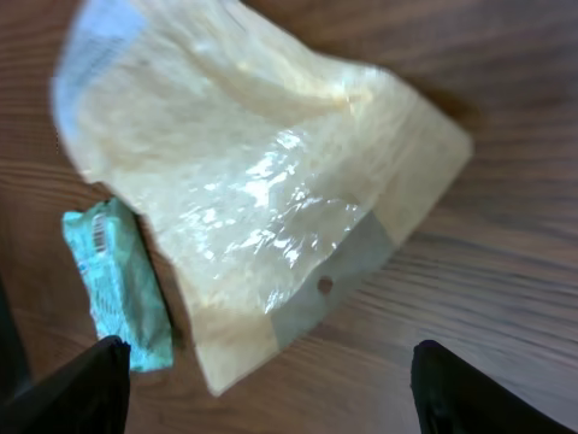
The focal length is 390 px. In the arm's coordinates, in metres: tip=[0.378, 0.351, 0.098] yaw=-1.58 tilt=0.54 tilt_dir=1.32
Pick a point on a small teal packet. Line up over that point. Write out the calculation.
Small teal packet: pixel (100, 233)
Going straight down, the gripper lands at: (389, 238)
Offset right in the image ≈ -0.187 m
Offset up in the image ≈ -0.029 m
Image right, in the arm's axes = (cos(yaw), sin(yaw)) = (cos(-1.58), sin(-1.58)) = (-0.009, -1.000)
Image up, in the arm's axes = (-sin(yaw), cos(yaw)) = (1.000, -0.009)
Move = offset right × image right + offset up × image up = -0.187 × (-0.009, -1.000) + (-0.029) × (1.000, -0.009) = (-0.027, 0.187) m
Target = tip + move = (0.378, 0.351) + (-0.027, 0.187) = (0.351, 0.538) m
Length of the move = √((-0.027)² + 0.187²) = 0.189 m
Lined up already (within 0.02 m)? 0.189 ≥ 0.02, so no
